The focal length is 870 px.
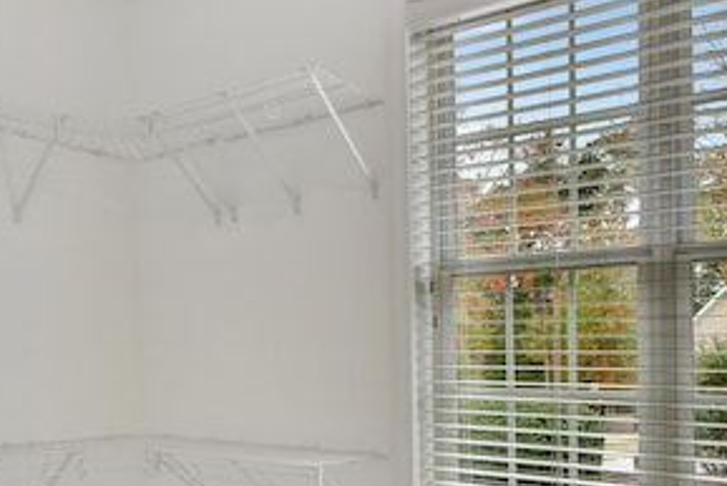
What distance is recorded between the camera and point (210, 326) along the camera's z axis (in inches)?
116

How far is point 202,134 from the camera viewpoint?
3.04 m

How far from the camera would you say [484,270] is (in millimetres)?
2322

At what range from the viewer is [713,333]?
6.30ft

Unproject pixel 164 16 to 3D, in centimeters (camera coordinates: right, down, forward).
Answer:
(-69, -79, 320)

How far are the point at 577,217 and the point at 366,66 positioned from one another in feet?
2.63

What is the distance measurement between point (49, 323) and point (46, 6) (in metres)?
1.05

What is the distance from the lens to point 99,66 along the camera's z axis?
321 centimetres

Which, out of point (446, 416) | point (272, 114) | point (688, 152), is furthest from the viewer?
point (272, 114)

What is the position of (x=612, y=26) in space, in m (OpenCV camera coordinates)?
(0.60, -0.52, 2.11)

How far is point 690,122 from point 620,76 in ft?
0.70

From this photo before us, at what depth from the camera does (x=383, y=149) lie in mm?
2504

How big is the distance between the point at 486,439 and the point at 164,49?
1.81 meters

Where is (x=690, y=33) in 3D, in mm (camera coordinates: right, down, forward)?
(752, -476, 1999)

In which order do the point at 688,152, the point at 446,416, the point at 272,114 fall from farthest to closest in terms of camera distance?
the point at 272,114 > the point at 446,416 > the point at 688,152

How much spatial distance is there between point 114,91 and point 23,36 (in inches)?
14.1

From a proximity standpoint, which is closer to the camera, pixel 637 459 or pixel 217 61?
pixel 637 459

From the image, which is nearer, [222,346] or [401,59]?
[401,59]

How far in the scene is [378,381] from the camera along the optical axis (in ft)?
8.10

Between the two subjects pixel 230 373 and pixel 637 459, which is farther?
pixel 230 373

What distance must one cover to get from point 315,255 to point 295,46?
656 millimetres

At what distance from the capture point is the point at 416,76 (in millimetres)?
2471

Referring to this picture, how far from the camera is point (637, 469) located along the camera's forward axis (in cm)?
199
